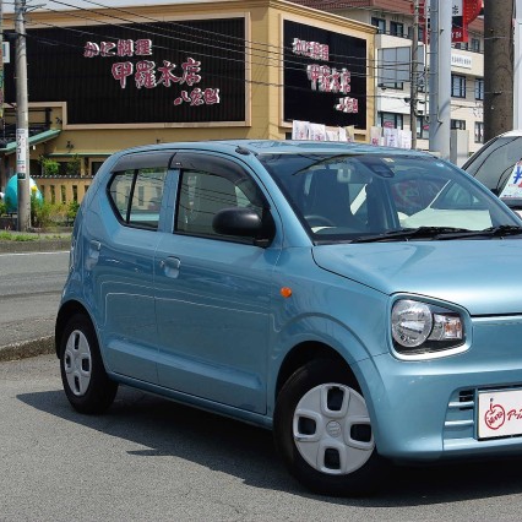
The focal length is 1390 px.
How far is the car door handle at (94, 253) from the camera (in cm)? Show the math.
Edge pixels: (96, 240), (89, 270)
Actual size ~ 15.6 cm
Size in pixels = sqrt((96 - 89)**2 + (270 - 240)**2) = 31 px
Depth = focal length * actual size / size in pixels = 1390 * 15.6 / 31 = 699.5 cm
